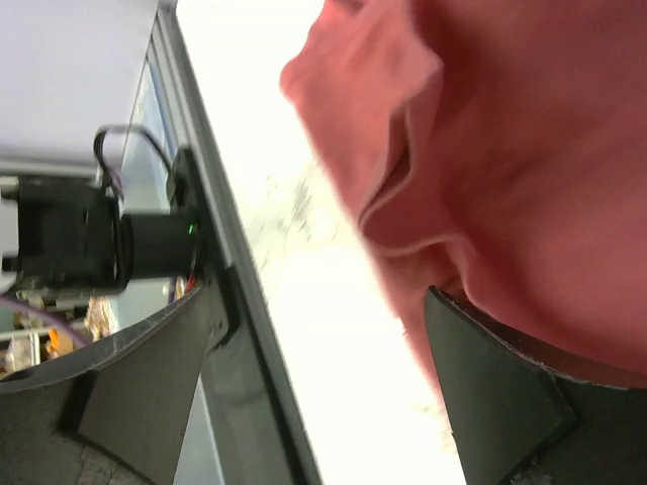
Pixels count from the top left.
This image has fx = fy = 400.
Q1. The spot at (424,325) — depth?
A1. Roughly 16.5 cm from the viewpoint.

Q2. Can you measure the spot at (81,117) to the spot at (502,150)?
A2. They're about 62.2 cm apart.

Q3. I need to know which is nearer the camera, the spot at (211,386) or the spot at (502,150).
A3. Pretty sure it's the spot at (502,150).

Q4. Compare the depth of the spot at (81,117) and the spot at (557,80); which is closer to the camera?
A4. That would be the spot at (557,80).

